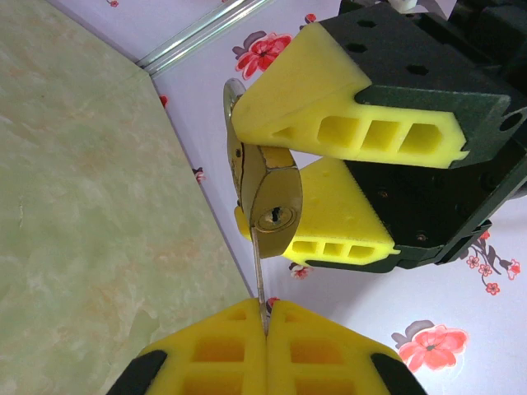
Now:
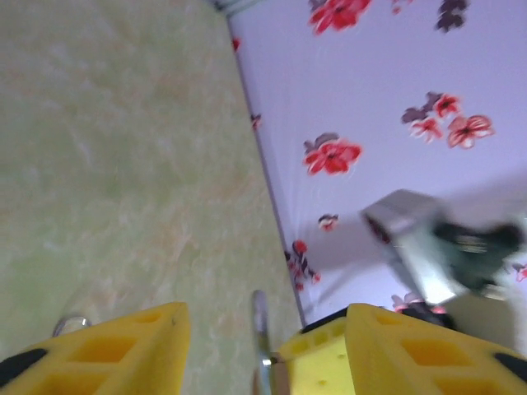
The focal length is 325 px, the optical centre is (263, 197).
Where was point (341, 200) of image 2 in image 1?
hidden
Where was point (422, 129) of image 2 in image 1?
hidden
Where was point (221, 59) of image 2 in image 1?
[150, 110]
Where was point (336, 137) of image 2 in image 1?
hidden
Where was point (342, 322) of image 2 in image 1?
moved
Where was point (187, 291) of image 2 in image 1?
hidden
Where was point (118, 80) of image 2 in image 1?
[19, 109]
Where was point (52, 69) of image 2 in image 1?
out of view
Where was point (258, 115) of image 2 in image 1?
[200, 168]
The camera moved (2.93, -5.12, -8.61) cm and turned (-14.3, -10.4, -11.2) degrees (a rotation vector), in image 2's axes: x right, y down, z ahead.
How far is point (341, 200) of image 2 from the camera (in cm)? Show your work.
Same point in image 1: hidden, so can't triangulate
Depth by eye ≈ 66.7 cm
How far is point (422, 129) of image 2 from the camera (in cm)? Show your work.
Same point in image 1: hidden, so can't triangulate
Depth by eye ≈ 58.9 cm
